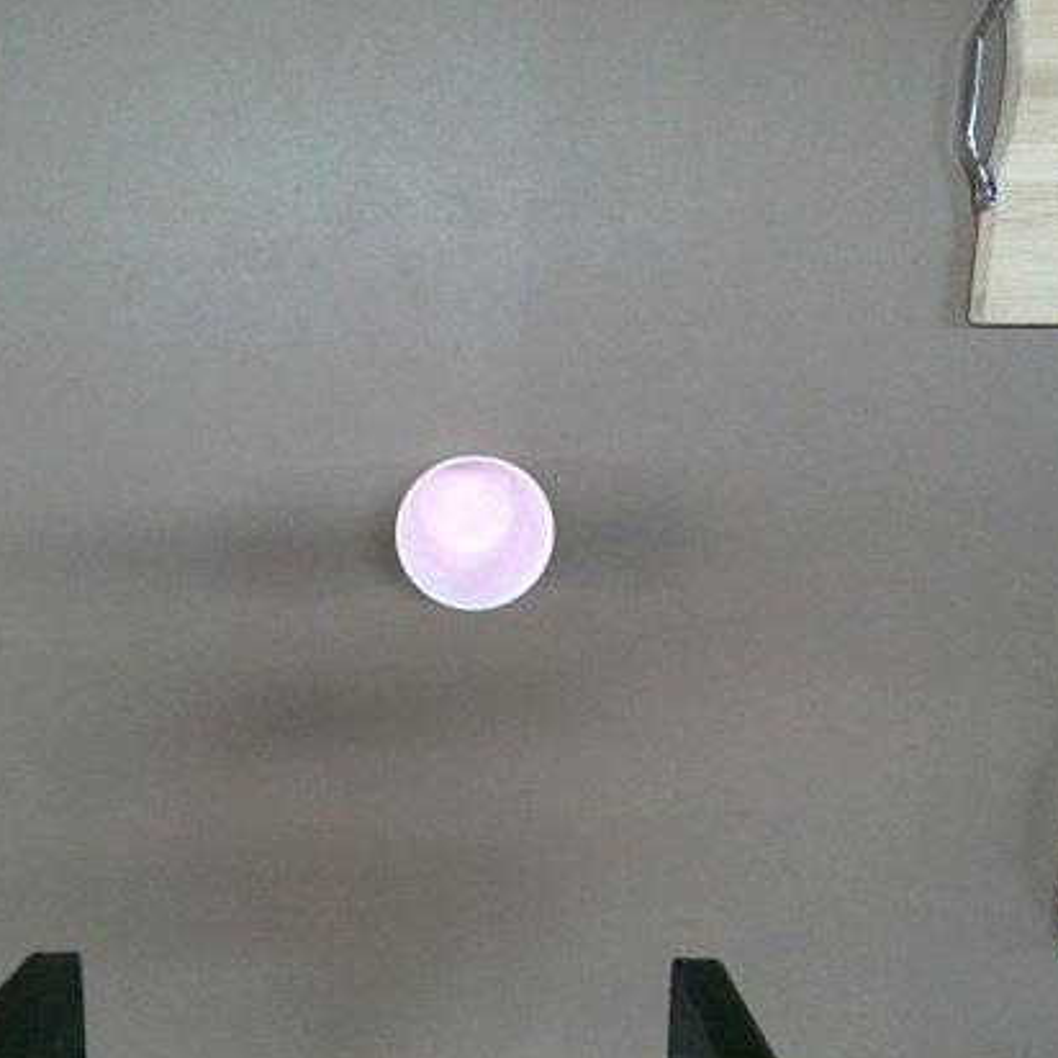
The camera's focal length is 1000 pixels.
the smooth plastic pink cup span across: 3 in
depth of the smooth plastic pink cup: 22 in
